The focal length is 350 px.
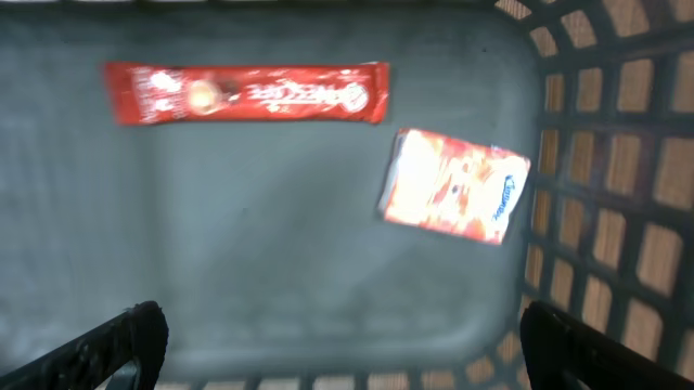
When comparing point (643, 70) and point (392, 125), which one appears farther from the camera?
point (392, 125)

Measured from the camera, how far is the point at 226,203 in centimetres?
22.1

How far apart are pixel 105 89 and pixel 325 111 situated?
0.13 meters

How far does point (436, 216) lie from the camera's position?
0.21 meters

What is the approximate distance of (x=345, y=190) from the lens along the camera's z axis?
0.734ft

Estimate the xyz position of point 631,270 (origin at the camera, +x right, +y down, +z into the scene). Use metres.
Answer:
(0.123, 0.032, 0.151)

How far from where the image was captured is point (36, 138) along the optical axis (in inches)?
8.08

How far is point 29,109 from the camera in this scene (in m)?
0.20

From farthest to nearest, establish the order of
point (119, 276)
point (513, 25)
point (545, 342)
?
point (119, 276), point (513, 25), point (545, 342)

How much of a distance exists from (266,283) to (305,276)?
2.6cm

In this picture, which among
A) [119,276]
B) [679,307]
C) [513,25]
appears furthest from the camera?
[119,276]

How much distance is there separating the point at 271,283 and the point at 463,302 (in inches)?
5.28

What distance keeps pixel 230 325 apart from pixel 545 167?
0.741 feet

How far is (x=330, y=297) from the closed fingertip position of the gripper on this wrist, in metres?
0.15

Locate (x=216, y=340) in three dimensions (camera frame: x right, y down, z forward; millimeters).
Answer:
(-91, 100, 242)

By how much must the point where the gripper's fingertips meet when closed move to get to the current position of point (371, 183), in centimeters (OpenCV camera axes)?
(1.6, -4.1, 12.8)

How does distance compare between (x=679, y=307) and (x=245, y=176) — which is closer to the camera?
(x=679, y=307)

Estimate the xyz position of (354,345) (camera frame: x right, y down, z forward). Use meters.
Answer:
(0.005, 0.106, 0.249)

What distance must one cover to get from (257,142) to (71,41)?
0.12 metres

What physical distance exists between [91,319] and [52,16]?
7.35 inches

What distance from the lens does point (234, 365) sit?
0.793 feet

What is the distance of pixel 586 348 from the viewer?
0.07m

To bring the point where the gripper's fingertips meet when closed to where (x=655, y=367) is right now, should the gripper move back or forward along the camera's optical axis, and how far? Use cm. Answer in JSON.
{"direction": "back", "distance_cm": 3.4}

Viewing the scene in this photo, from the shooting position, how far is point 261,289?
236 millimetres

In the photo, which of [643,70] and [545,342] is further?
[643,70]

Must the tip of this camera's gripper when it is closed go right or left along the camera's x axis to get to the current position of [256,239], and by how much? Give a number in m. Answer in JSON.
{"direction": "left", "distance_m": 0.058}

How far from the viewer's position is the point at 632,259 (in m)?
0.15
